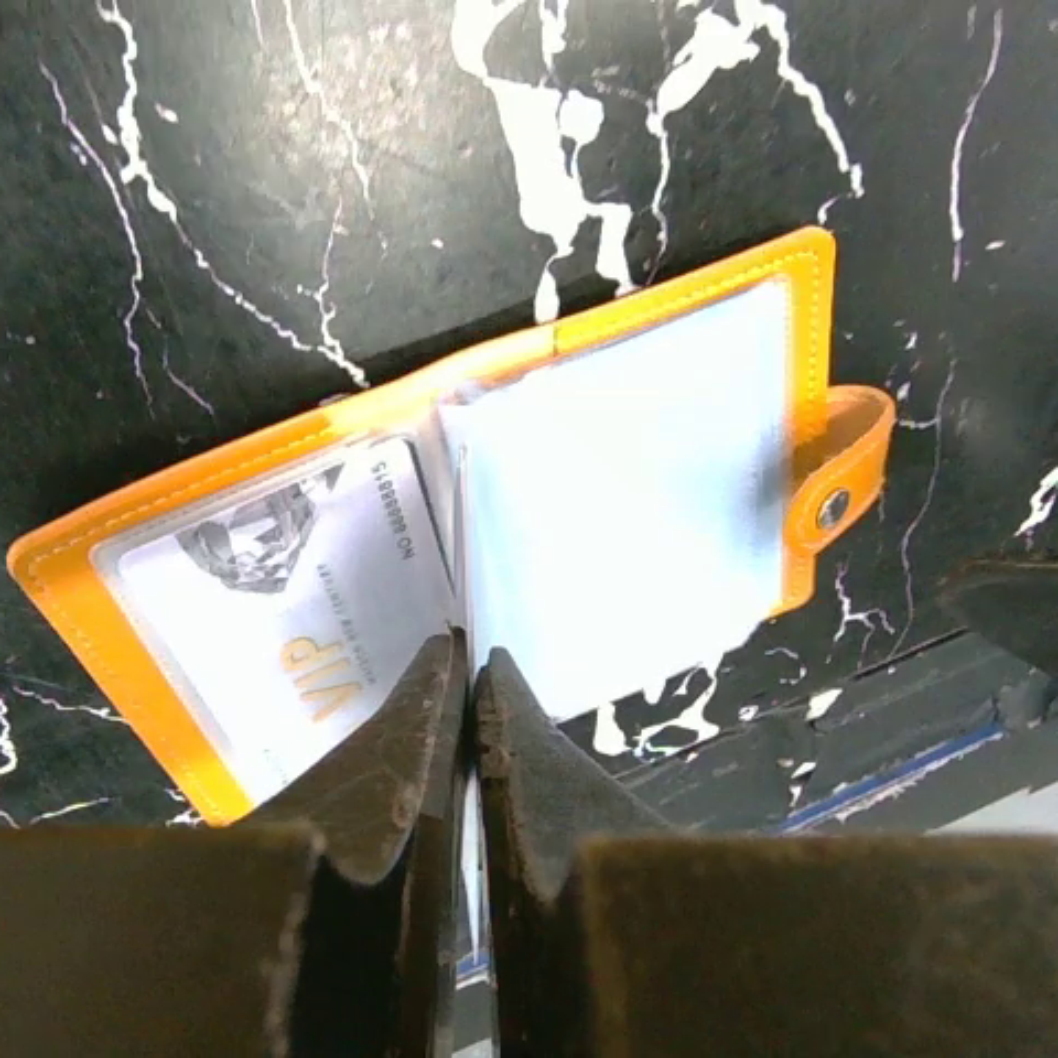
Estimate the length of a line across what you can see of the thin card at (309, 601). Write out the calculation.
Physical size ≈ 5.8 cm
Edge pixels: (184, 683), (432, 523)
Size in pixels = √((432 - 184)² + (683 - 523)²) = 295 px
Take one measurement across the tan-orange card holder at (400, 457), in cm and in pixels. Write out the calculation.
Physical size ≈ 17.5 cm
Edge pixels: (108, 694), (879, 391)
Size in pixels = √((879 - 108)² + (694 - 391)²) = 828 px
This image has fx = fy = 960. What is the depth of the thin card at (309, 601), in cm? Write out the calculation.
Distance from the camera = focal length × physical size / size in pixels = 960 × 5.8 / 295 = 18.9 cm
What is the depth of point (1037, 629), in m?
0.178
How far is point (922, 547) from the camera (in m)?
0.264
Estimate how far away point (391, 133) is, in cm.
14.7
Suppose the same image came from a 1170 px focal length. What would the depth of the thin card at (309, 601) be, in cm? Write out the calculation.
Distance from the camera = focal length × physical size / size in pixels = 1170 × 5.8 / 295 = 23.0 cm
